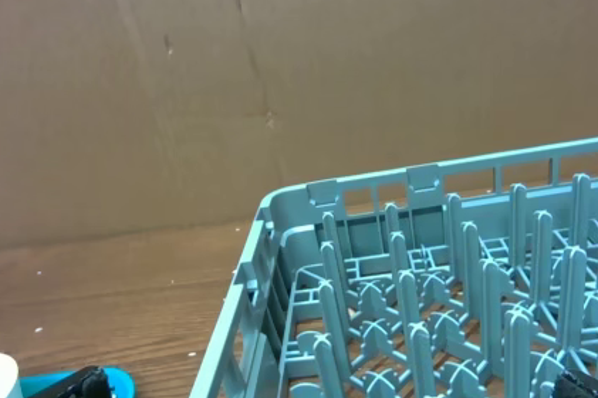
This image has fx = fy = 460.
fingertip advance needed to reach the rack near (519, 324) (m) ... 0.12
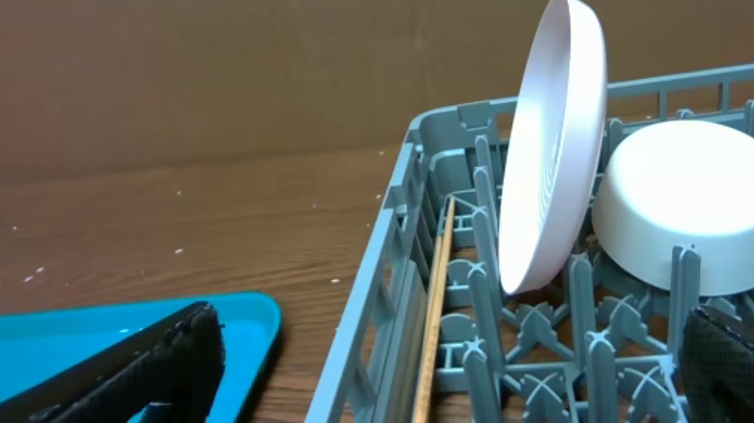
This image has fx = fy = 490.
fingertip advance needed to reach the thin wooden stick near (432, 319) (m) ... 0.16
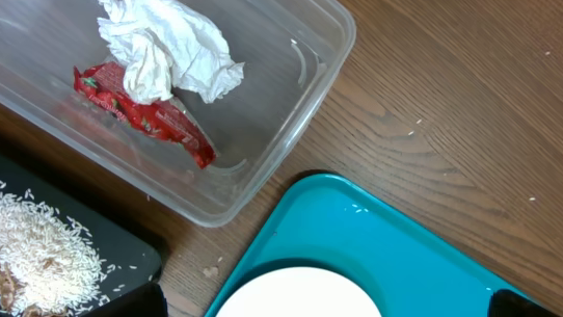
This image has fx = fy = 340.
fingertip advance needed to reach the crumpled tissue near (166, 47) (m) ... 0.23
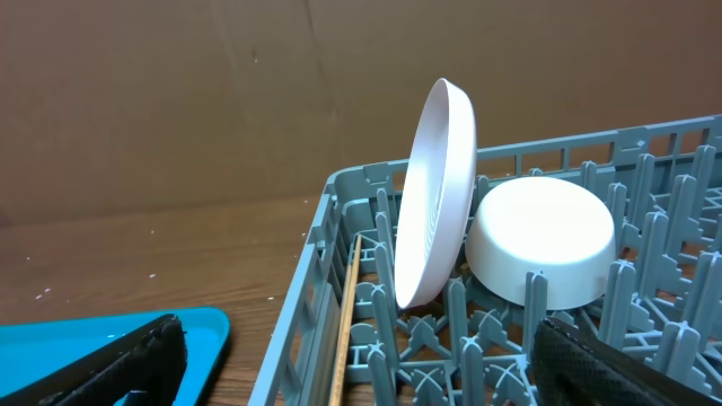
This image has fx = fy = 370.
fingertip advance needed to reach the wooden chopstick near (344, 327) (m) ... 0.16
